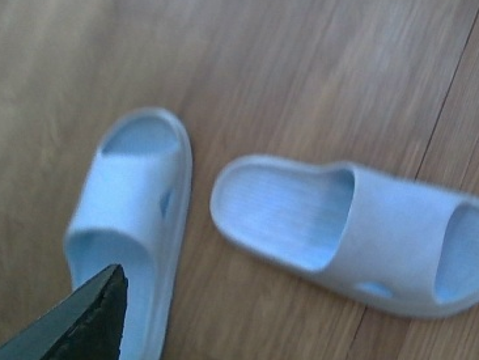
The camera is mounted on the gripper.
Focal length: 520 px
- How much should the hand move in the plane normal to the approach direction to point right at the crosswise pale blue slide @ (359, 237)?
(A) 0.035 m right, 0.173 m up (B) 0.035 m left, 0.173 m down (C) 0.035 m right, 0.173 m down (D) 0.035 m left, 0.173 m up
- C
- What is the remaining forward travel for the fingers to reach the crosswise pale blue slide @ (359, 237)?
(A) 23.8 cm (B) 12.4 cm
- A
